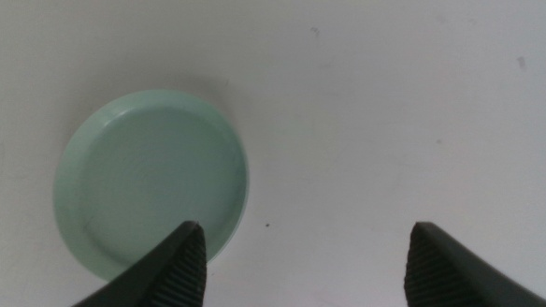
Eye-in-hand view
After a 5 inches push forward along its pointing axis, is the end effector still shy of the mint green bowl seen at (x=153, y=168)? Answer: Yep.
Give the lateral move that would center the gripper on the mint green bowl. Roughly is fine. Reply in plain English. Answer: My estimate is 6 inches to the left.
